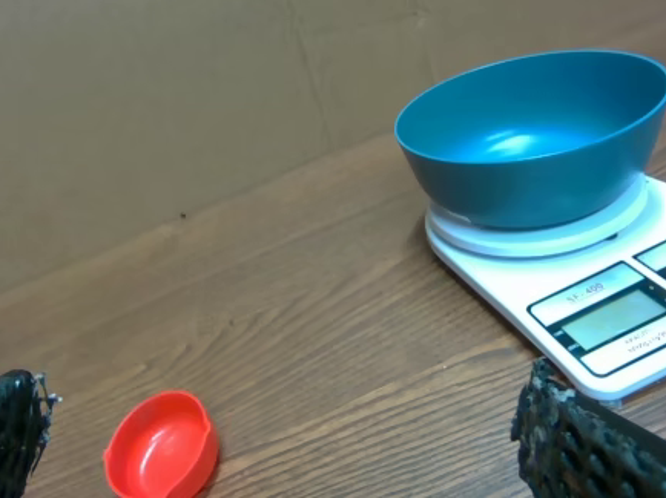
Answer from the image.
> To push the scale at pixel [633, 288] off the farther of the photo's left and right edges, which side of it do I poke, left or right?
Right
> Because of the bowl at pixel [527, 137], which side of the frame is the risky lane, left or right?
Right
